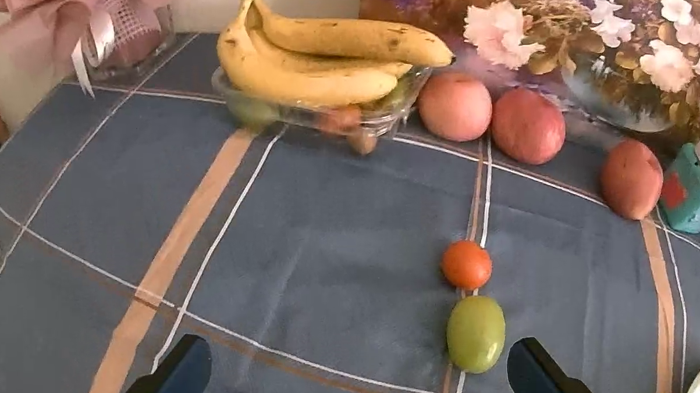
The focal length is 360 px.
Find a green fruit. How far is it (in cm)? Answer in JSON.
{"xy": [478, 322], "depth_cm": 20.9}
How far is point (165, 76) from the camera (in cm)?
39.6
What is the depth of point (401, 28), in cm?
27.2
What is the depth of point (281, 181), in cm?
30.2
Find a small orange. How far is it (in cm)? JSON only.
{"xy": [465, 263], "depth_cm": 24.0}
